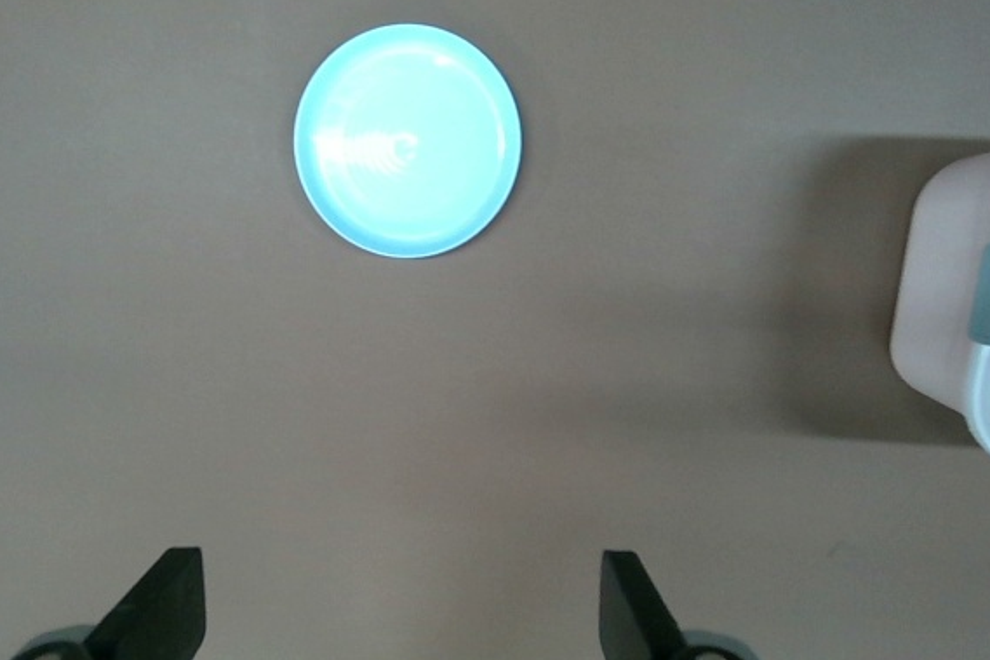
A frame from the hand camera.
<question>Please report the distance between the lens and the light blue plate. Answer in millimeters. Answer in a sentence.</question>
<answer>It's about 561 millimeters away.</answer>
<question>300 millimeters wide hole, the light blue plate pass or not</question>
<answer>Yes.</answer>
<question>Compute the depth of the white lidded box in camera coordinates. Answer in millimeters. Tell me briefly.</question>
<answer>Somewhere near 484 millimeters.</answer>
